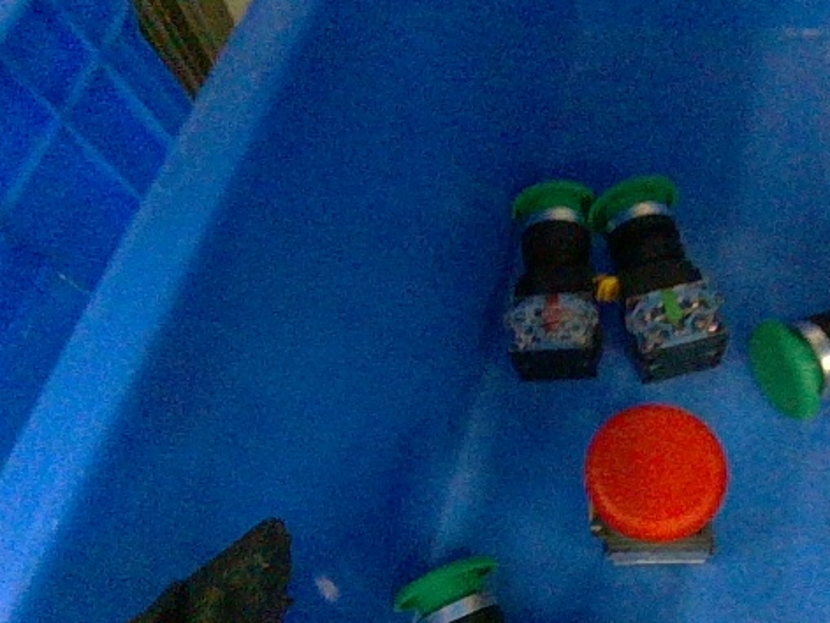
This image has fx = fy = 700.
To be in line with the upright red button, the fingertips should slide 3.2 centimetres right.
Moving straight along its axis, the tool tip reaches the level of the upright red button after 8.3 centimetres.
